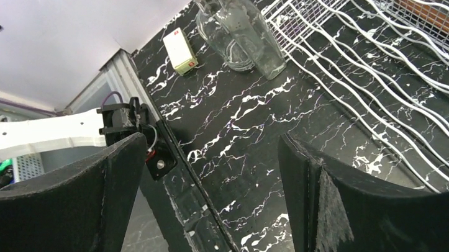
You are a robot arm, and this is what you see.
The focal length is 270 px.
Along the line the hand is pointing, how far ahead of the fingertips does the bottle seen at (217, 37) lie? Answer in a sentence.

To be level with the bottle seen at (217, 37), the gripper must still advance 13.0 in.

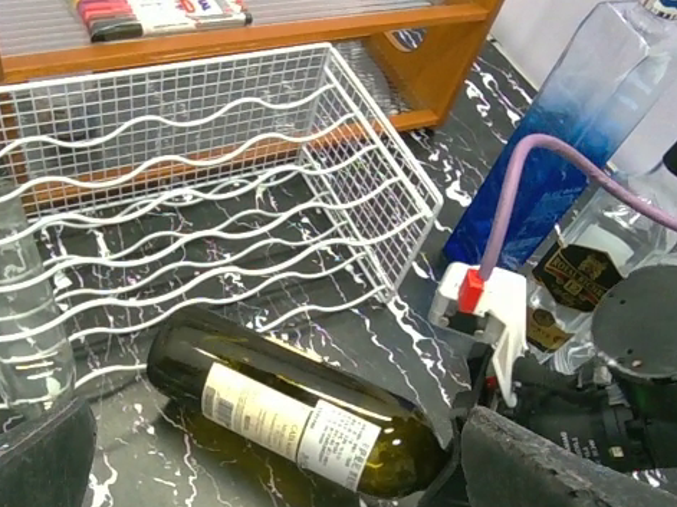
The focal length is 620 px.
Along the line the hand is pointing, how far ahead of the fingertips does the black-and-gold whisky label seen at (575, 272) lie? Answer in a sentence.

To be level with the black-and-gold whisky label seen at (575, 272), the gripper must still advance 10.7 in.

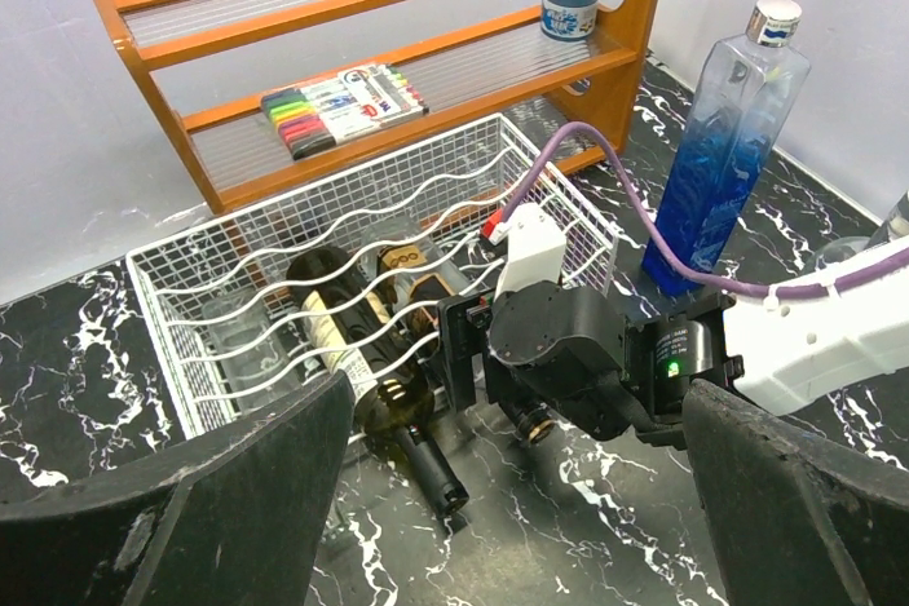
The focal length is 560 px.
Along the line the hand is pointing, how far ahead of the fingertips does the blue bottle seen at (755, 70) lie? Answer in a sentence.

To be level with the blue bottle seen at (755, 70), the gripper must still advance 12.8 in.

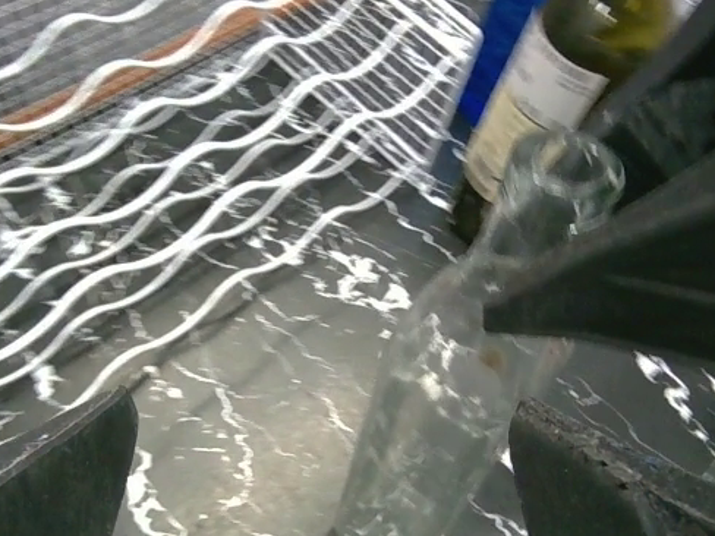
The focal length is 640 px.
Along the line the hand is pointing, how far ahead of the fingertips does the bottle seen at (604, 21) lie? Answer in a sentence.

To be level with the bottle seen at (604, 21), the gripper must still advance 10.1 in.

